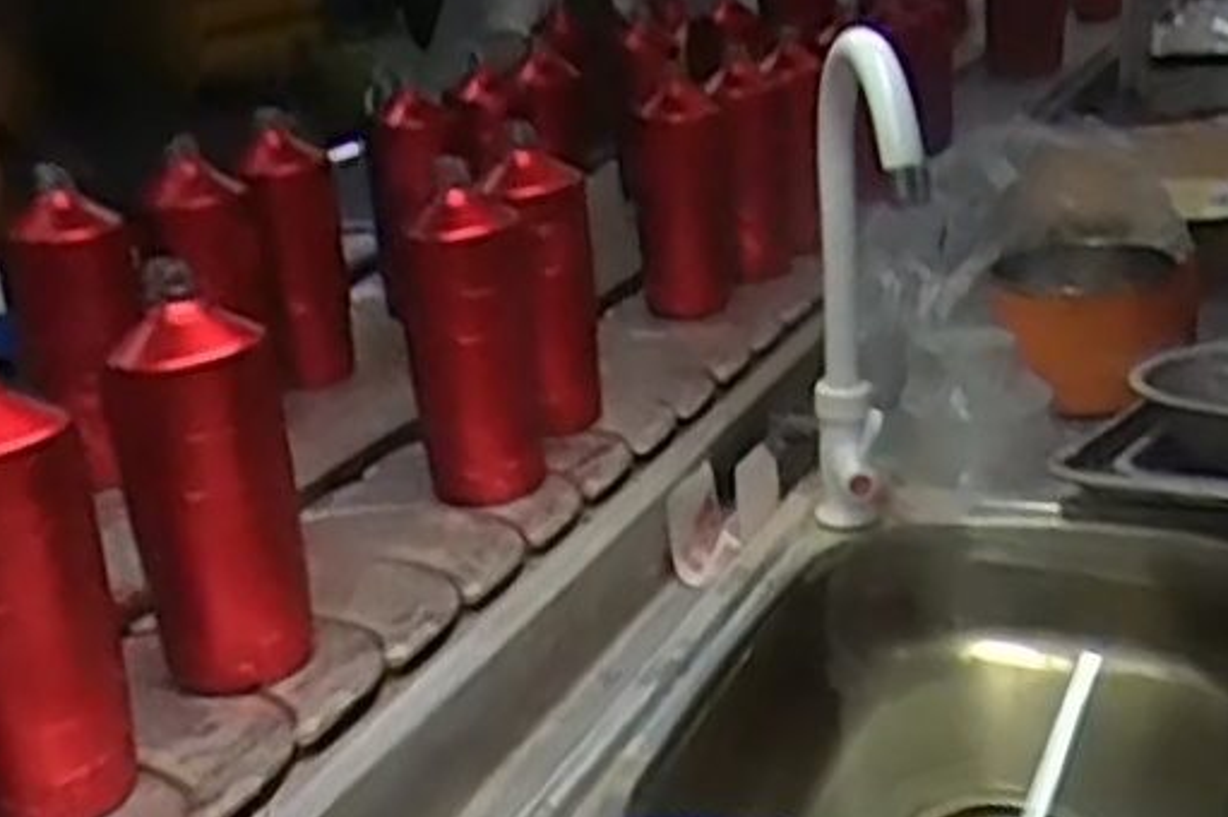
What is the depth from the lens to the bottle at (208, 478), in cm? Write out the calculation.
Edges: (164, 259), (250, 692)
Actual size across the line of sight ≈ 23.1 cm
Size in the image = √((250 − 164)² + (692 − 259)²) = 441 px
Focal length ≈ 1590 px
Depth = focal length × actual size / size in the image = 1590 × 23.1 / 441 = 83.3 cm
